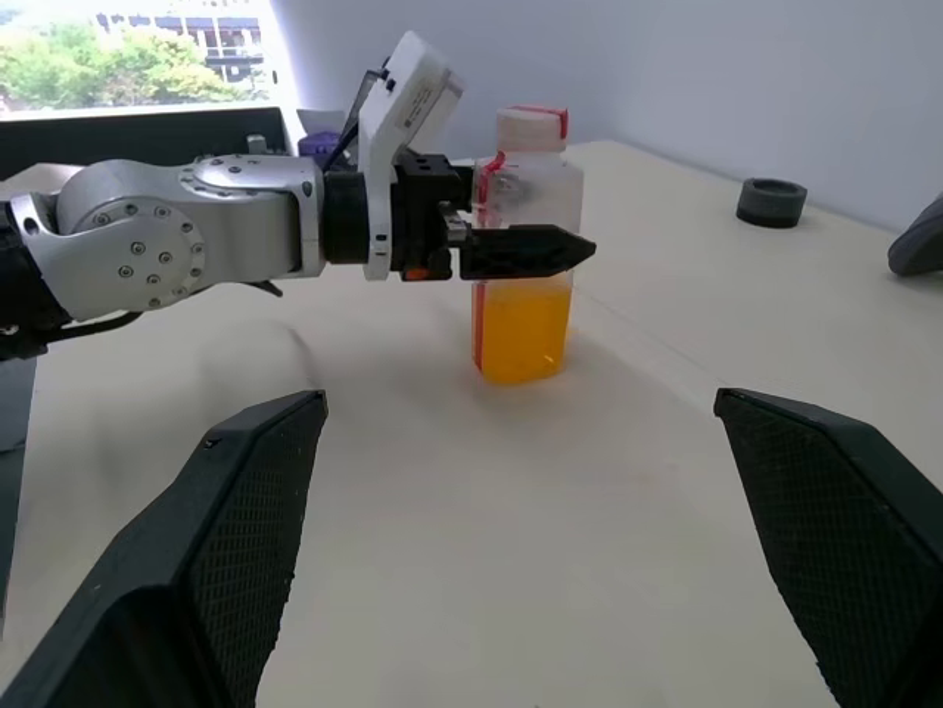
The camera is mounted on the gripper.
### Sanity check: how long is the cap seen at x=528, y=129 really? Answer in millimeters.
Physically, the cap seen at x=528, y=129 is about 36mm in length.

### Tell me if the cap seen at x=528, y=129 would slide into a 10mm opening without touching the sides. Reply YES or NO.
NO

